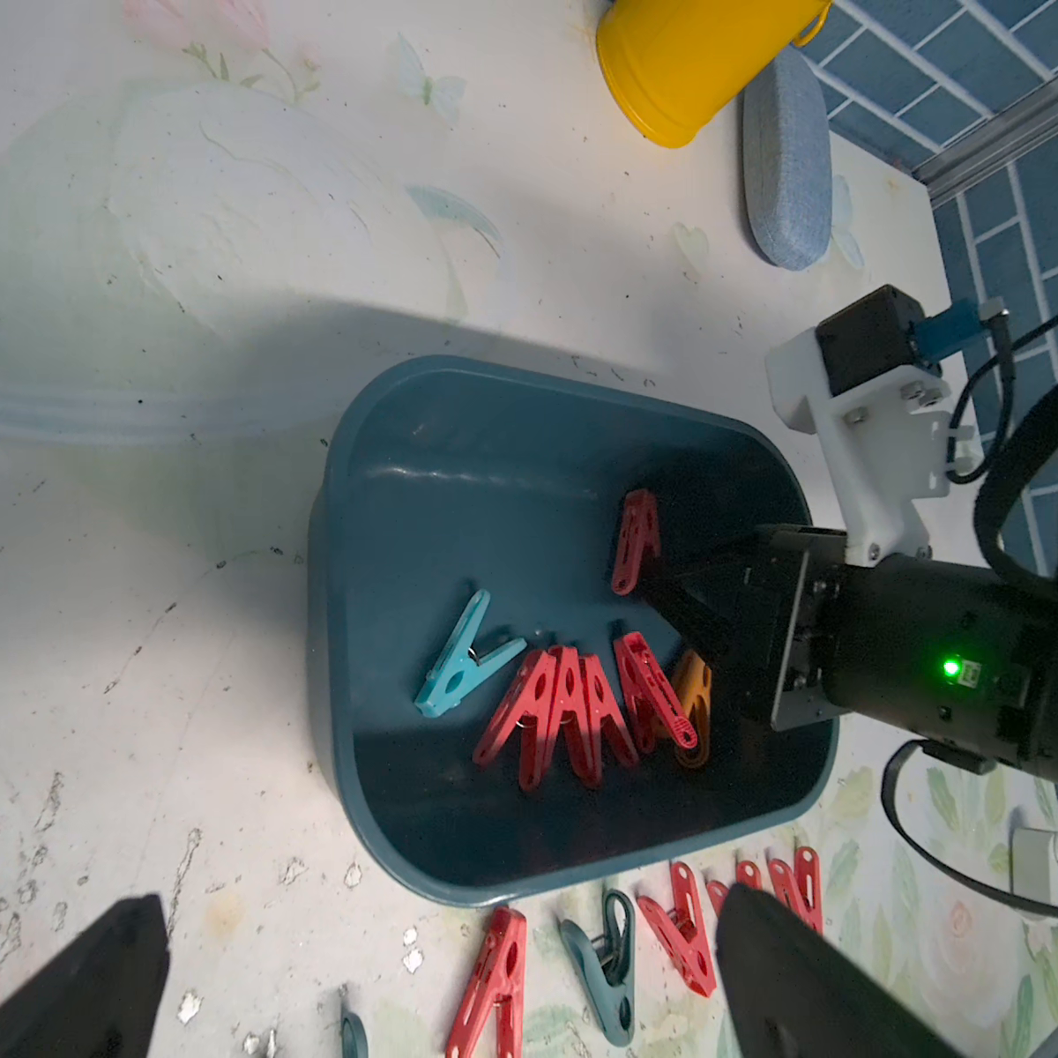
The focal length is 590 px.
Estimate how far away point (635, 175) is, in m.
0.37
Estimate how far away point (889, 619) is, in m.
0.20
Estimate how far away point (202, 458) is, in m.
0.22
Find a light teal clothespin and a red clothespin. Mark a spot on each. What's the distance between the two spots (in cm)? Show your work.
Light teal clothespin: pixel (461, 661), depth ~ 24.4 cm
Red clothespin: pixel (635, 542), depth ~ 29.5 cm
Gap in the image plane ~ 10.0 cm
Depth gap = 29.5 - 24.4 = 5.1 cm
Straight-line distance = sqrt(gap in the image plane**2 + depth gap**2) = sqrt(10.0**2 + 5.1**2) = 11.2 cm
